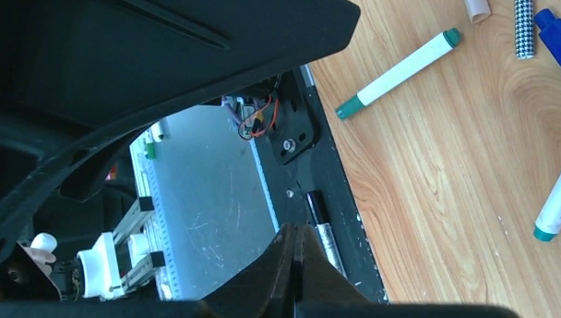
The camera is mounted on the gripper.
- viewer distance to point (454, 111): 26.8 centimeters
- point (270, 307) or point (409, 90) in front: point (270, 307)
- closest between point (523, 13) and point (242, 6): point (242, 6)
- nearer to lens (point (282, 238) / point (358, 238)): point (282, 238)
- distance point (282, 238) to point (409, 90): 21.4 centimeters
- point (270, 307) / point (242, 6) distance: 7.4 centimeters
